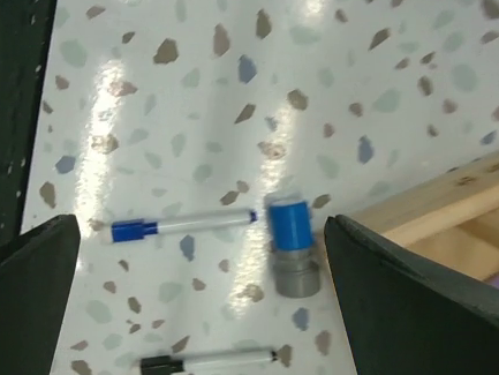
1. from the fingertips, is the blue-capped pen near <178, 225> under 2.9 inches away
no
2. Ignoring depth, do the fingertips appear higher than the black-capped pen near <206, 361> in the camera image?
Yes.
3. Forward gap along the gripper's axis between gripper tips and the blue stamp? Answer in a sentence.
The approach depth from the fingertips to the blue stamp is about 3.0 inches.
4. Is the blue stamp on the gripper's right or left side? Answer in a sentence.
For alignment with the blue stamp, the direction of travel is right.
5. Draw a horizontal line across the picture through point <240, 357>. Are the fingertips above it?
Yes.
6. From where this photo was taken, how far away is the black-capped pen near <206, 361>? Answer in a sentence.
The black-capped pen near <206, 361> lies at roughly 13.6 inches from the camera.
